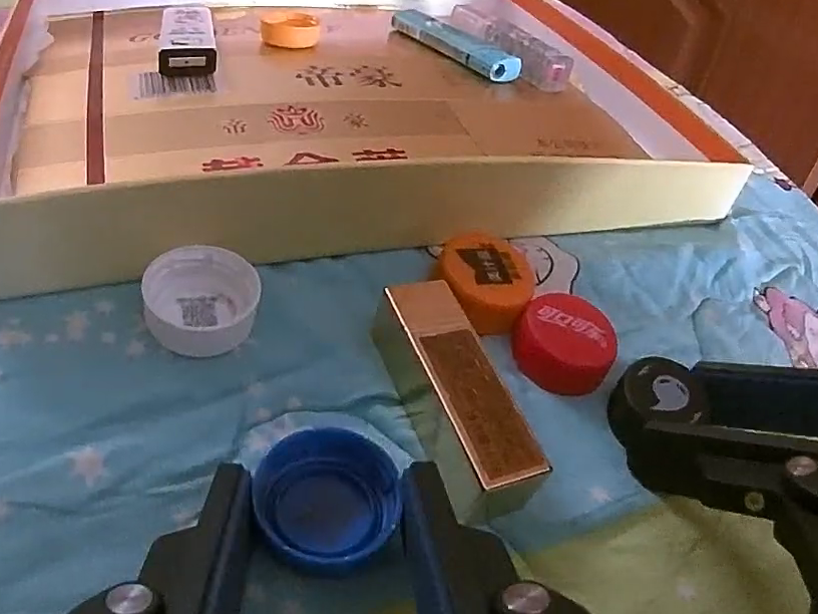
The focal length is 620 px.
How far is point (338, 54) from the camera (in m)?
0.281
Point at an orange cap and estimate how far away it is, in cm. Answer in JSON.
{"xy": [488, 275], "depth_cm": 16.9}
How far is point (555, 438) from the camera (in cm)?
14.9
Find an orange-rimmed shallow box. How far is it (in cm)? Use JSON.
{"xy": [93, 162], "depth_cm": 19.9}
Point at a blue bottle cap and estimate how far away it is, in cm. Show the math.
Pixel: (327, 506)
Endpoints: (326, 427), (326, 574)
Apparent size = 574 − 427 = 147 px
Real size ≈ 3.1 cm
Distance = focal length × real size / apparent size = 620 × 3.1 / 147 = 13.1 cm
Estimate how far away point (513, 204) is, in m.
0.189
